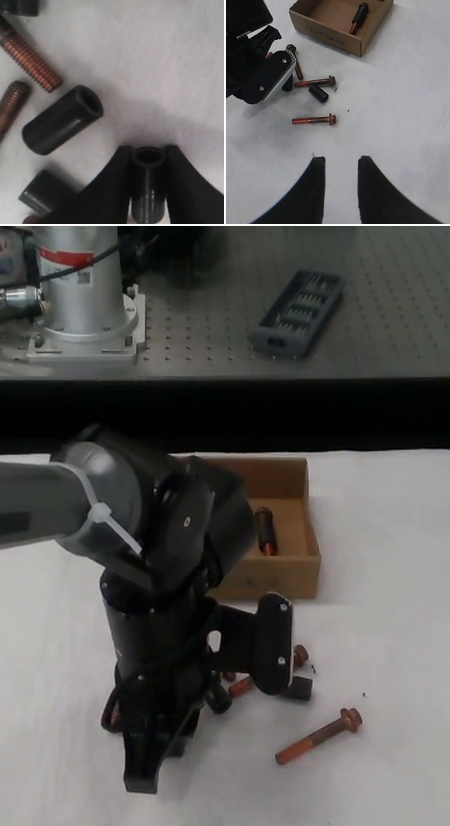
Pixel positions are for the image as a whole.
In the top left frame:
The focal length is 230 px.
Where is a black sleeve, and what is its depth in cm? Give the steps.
Pixel: (148, 196)
Edges: (132, 185), (165, 185)
Size in the image = 165 − 132 = 33 px
Real size ≈ 1.5 cm
Distance = focal length × real size / size in the image = 230 × 1.5 / 33 = 10.5 cm
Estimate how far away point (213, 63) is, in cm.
10.3
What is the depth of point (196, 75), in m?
0.106
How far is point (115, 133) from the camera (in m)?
0.119
